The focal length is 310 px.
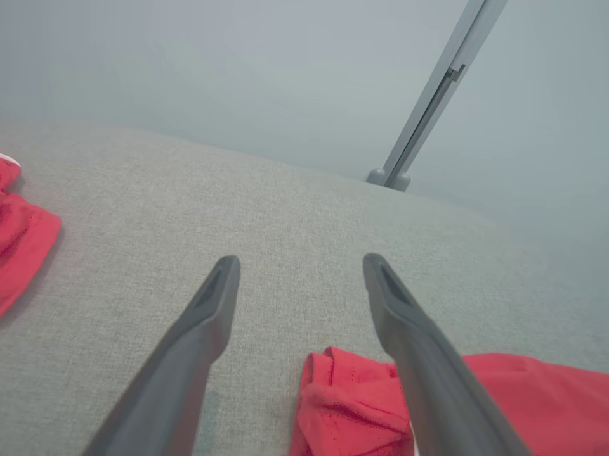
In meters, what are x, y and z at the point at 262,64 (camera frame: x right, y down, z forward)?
(-0.082, -0.317, 0.612)

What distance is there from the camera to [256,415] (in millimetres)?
157

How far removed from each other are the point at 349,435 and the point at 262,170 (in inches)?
11.32

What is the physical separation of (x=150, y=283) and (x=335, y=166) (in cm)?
62.2

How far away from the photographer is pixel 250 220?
27.6cm

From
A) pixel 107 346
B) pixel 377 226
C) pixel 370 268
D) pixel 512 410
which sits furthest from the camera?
pixel 377 226

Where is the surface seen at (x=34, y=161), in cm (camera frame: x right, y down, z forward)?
(-23.6, -5.9, 26.7)

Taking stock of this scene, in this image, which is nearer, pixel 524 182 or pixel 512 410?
pixel 512 410

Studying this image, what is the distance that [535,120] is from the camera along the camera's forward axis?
0.72 m

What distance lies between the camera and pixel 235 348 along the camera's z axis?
7.13 inches

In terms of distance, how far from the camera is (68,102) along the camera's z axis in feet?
2.06

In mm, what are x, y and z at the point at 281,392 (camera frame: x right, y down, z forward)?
(-13, 92, 169)

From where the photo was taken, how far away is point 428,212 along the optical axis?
1.295 feet

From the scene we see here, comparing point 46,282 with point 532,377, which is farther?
point 532,377

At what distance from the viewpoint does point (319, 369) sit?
0.17m

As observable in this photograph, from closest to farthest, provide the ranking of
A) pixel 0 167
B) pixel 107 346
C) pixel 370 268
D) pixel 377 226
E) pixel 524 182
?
pixel 370 268 < pixel 107 346 < pixel 0 167 < pixel 377 226 < pixel 524 182

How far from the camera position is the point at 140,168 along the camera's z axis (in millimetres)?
296

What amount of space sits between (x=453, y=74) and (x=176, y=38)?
21.77 inches

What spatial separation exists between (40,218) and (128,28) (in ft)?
1.73

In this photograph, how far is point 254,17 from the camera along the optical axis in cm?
56.2

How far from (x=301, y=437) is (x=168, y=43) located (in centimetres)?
66.7

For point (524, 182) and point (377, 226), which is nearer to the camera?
point (377, 226)

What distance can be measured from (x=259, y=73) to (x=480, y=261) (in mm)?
527
